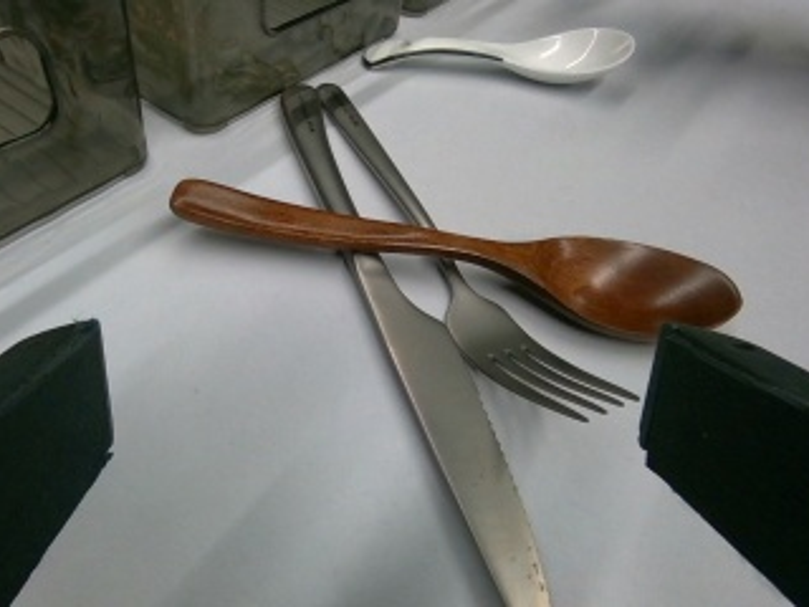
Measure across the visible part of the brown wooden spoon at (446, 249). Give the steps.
Physical size ~ 18.0 cm
Opposite edges: (176, 189), (731, 313)
Apparent size = sqrt((731 - 176)**2 + (313 - 189)**2) = 569 px
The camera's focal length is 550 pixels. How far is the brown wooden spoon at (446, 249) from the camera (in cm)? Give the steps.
Distance from the camera = focal length * physical size / apparent size = 550 * 18.0 / 569 = 17.4 cm
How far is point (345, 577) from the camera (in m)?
0.12
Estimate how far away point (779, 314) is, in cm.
19.2
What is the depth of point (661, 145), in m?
0.26
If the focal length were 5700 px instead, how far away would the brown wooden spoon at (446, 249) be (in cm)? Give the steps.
Distance from the camera = focal length * physical size / apparent size = 5700 * 18.0 / 569 = 180.3 cm
